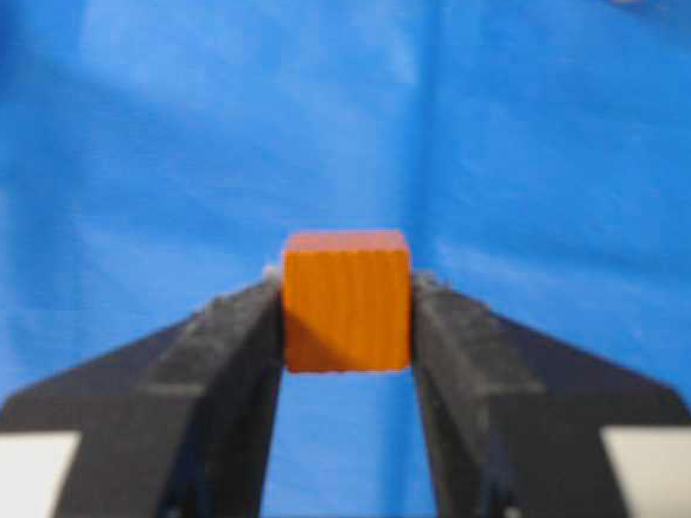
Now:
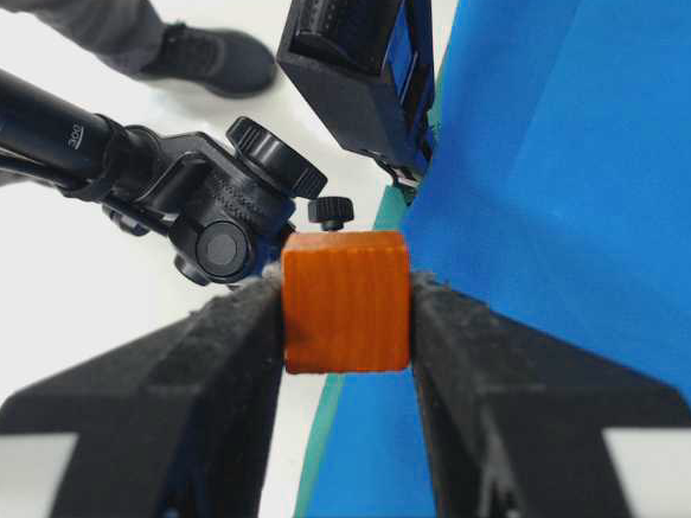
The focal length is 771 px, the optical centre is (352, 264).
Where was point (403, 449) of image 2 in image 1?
[25, 355]
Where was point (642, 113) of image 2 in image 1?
out of view
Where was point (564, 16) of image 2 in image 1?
out of view
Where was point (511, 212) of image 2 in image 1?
[92, 82]
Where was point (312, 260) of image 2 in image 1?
moved
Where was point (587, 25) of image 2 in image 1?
out of view
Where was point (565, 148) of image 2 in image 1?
[136, 3]
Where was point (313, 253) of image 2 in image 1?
moved
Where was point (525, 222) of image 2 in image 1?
[108, 90]
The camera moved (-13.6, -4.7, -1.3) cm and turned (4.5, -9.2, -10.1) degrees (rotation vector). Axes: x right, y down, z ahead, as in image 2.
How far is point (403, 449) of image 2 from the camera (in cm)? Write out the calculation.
Match in image 1: (25, 355)
Lens distortion: small
With the camera's turn undone = (25, 355) rotated by (-4.5, 9.2, 10.1) degrees = (145, 364)
Parallax in x = 145 - 403 = -258 px
Pixels from centre = 145 - 352 = -207 px
Depth = (focal length × move right - pixels from centre × move ahead) / parallax = (771 × (-13.6) - (-207) × (-1.3)) / (-258) = (-10485.6 - 269.1) / (-258) = -10754.7 / (-258) = 41.7 cm
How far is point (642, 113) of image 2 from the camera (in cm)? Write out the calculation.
Match in image 1: out of view, so can't triangulate
Depth by eye ≈ 40.3 cm
